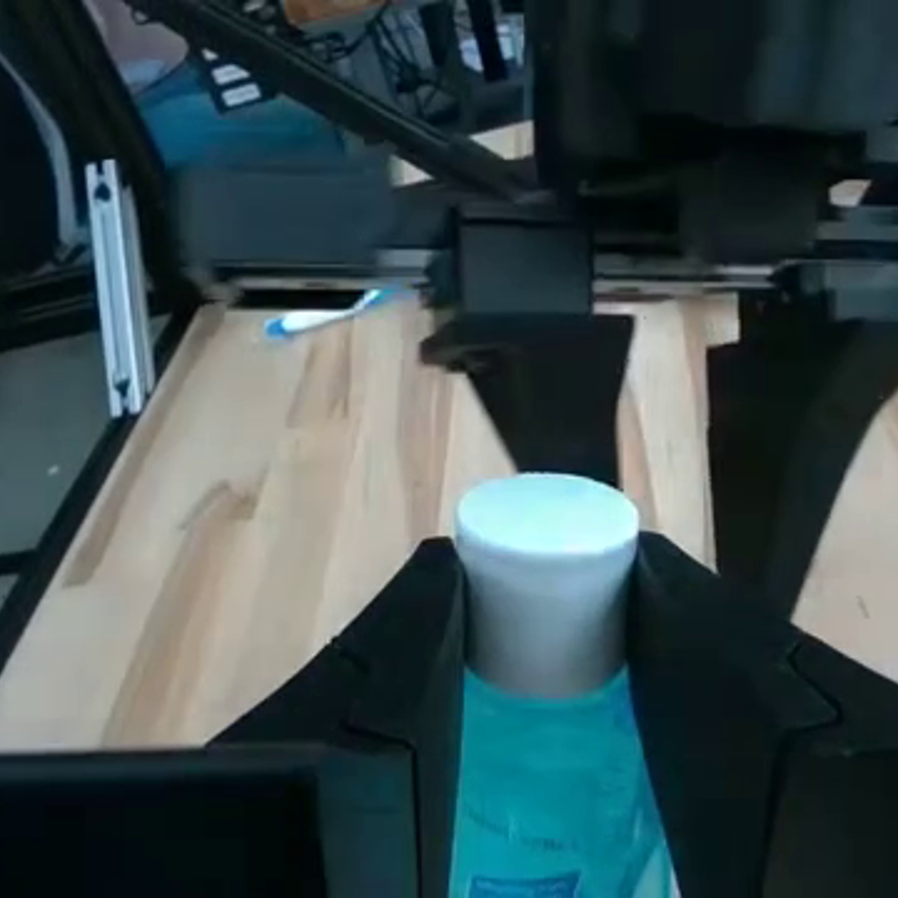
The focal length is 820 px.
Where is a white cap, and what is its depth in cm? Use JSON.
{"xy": [547, 525], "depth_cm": 9.6}
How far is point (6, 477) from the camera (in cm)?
202.1
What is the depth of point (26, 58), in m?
0.435
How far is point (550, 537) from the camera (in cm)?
9.3
